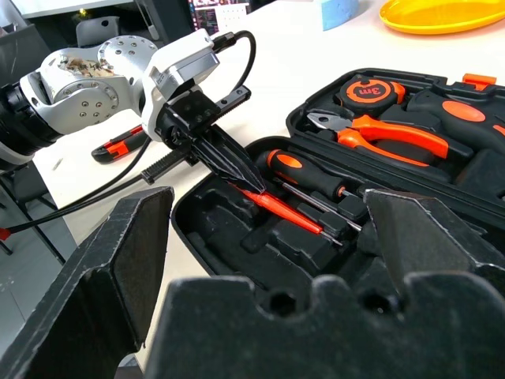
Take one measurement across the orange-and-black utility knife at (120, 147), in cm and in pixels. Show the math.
True span ≈ 2.7 cm
Opposite edges: (115, 137), (124, 155)
Apparent span = √((124 − 115)² + (155 − 137)²) = 20 px
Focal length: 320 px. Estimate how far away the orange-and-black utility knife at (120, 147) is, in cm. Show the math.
Depth = focal length × true span / apparent span = 320 × 2.7 / 20 = 43.2 cm
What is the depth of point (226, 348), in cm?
4.3
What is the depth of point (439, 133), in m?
0.26
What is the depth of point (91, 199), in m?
0.36
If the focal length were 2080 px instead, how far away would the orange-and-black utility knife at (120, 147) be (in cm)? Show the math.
Depth = focal length × true span / apparent span = 2080 × 2.7 / 20 = 280.8 cm
